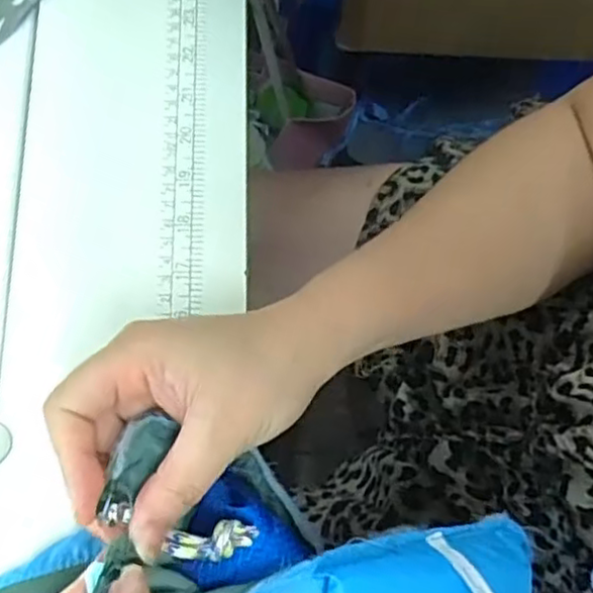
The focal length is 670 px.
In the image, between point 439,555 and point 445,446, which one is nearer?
point 439,555

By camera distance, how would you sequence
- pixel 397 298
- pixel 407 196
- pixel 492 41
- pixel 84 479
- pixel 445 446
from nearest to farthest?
pixel 84 479 < pixel 397 298 < pixel 445 446 < pixel 407 196 < pixel 492 41

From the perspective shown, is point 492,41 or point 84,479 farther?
point 492,41

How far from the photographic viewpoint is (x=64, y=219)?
1.117 feet

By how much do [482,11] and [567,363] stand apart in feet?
1.165

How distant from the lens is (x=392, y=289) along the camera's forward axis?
11.61 inches

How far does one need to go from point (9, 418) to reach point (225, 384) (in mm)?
128

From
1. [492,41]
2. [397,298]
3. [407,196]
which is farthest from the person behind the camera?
[492,41]

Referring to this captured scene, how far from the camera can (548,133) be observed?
0.353 meters

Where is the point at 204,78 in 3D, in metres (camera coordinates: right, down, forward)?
(-0.052, -0.124, 0.371)

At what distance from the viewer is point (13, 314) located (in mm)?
327

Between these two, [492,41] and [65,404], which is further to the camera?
[492,41]

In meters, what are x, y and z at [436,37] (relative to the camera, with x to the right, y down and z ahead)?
(0.134, -0.247, 0.635)

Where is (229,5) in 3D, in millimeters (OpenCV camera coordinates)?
(-40, -174, 390)

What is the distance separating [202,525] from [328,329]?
0.305 feet

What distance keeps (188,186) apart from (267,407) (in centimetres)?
14.4

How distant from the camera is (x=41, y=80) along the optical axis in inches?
14.30

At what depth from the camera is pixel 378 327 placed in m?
0.296

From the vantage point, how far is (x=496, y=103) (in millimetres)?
860

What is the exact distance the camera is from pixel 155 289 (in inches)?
13.10

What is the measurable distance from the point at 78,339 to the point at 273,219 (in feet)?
0.733

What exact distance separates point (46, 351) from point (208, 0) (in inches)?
8.87

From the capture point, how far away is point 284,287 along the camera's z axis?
51.1 centimetres
